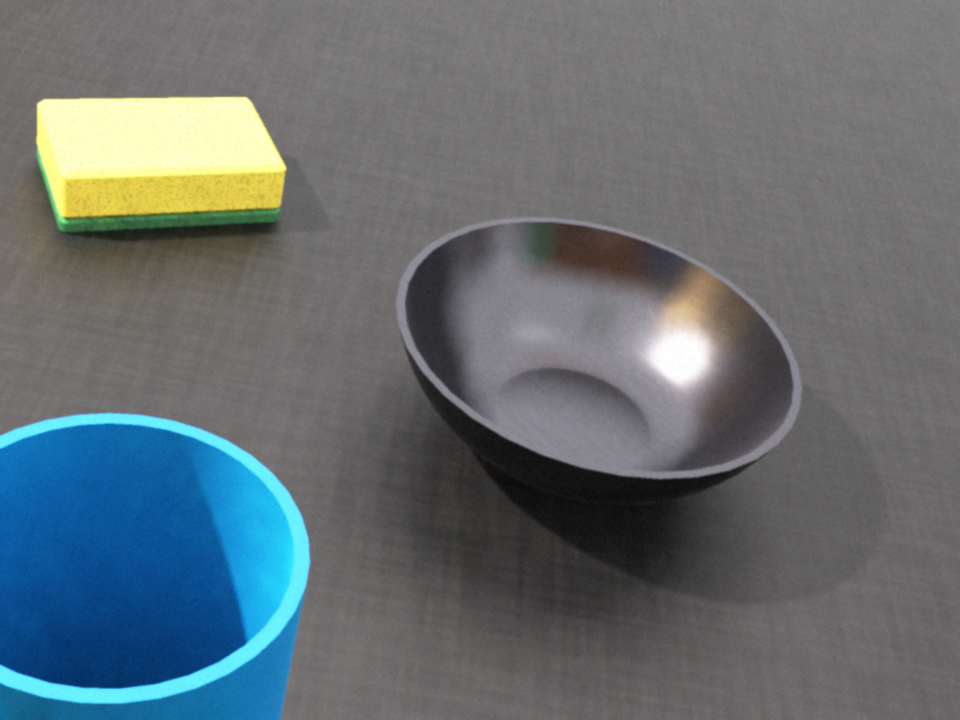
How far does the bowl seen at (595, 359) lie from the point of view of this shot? 532 mm
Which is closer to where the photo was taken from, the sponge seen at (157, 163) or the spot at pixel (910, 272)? the sponge seen at (157, 163)
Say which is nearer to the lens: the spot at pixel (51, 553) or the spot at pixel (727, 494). the spot at pixel (51, 553)
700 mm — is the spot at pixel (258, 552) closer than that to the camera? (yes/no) yes
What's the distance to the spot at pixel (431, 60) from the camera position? 715 mm
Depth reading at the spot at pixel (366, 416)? 486 mm
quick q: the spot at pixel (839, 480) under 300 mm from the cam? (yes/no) no
